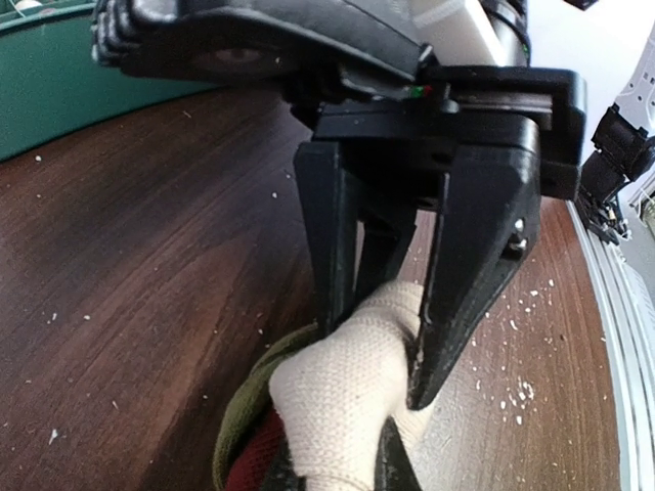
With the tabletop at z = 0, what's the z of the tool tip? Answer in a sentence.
The fingertips are 28 millimetres off the tabletop.
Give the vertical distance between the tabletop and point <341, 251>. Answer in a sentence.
Measured up from the tabletop, point <341, 251> is at 50 millimetres.
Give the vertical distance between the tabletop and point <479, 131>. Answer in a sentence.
Relative to the tabletop, the height of point <479, 131> is 102 millimetres.
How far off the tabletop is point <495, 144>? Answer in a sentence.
Relative to the tabletop, the height of point <495, 144> is 102 millimetres.
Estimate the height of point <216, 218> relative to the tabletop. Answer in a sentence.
Relative to the tabletop, the height of point <216, 218> is 0 millimetres.
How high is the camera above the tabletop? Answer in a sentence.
The lens's height over the tabletop is 127 millimetres.
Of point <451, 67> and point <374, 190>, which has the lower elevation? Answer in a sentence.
Of point <451, 67> and point <374, 190>, point <374, 190> is lower.
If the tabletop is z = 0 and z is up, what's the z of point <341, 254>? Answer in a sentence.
Measured up from the tabletop, point <341, 254> is at 49 millimetres.
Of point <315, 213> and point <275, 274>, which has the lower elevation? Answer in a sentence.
Of point <315, 213> and point <275, 274>, point <275, 274> is lower.
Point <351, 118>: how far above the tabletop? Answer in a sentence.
Measured up from the tabletop, point <351, 118> is at 82 millimetres.
